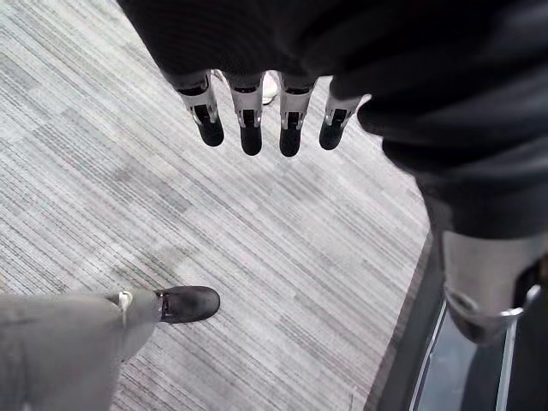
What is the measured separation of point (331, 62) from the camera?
0.065m

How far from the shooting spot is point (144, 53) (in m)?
0.717

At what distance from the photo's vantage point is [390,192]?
805 mm

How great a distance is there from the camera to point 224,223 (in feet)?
2.053

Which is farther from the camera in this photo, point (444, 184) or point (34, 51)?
point (34, 51)

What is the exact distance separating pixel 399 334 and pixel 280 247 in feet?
1.206

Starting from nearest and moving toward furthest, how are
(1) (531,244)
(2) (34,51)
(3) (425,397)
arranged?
(1) (531,244)
(3) (425,397)
(2) (34,51)

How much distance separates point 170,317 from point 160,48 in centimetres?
52.3

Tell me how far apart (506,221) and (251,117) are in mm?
130

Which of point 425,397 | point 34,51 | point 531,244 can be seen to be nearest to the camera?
point 531,244

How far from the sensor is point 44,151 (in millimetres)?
568

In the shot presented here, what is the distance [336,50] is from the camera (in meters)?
0.061

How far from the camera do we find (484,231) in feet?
0.227

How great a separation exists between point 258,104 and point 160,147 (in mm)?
583

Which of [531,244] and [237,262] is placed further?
[237,262]

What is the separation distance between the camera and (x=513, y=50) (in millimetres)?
44

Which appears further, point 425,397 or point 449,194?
point 425,397

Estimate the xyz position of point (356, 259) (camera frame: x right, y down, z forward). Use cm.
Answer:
(19.8, 12.2, 69.1)

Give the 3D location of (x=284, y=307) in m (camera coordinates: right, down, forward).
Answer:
(0.007, 0.218, 0.599)

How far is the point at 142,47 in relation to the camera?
72.1 cm

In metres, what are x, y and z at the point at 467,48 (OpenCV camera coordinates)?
(0.033, -0.029, 0.047)

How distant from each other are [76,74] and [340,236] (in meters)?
0.781

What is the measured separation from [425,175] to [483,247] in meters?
0.026
